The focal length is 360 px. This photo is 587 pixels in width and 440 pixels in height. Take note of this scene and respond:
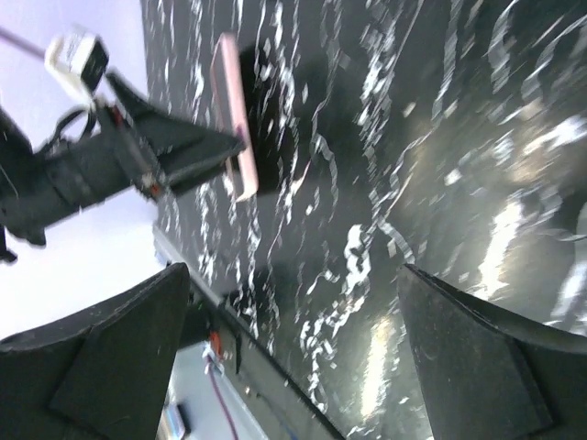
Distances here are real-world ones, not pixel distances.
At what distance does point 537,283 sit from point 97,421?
18.6cm

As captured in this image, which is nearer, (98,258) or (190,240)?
(190,240)

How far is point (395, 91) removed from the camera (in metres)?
0.217

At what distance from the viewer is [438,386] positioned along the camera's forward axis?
106mm

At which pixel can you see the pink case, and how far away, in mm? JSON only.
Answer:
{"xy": [234, 120], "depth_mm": 345}

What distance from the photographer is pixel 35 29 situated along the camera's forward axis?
547 mm

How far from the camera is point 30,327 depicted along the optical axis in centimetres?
71.0

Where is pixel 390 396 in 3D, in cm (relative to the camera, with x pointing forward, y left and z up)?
(26.9, -7.0, -13.0)

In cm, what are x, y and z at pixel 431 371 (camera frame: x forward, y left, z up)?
(11.1, -4.2, -4.6)

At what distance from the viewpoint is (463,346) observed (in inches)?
3.56

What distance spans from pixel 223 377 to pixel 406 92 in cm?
51.0

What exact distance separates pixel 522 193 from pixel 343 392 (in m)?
0.230

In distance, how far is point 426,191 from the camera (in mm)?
212

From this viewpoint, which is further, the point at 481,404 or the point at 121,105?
the point at 121,105

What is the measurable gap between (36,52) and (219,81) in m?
0.395

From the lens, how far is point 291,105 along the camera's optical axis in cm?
30.5

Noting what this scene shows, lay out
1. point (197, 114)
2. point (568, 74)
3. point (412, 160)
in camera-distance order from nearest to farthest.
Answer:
point (568, 74), point (412, 160), point (197, 114)

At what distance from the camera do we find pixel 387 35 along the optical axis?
0.707ft
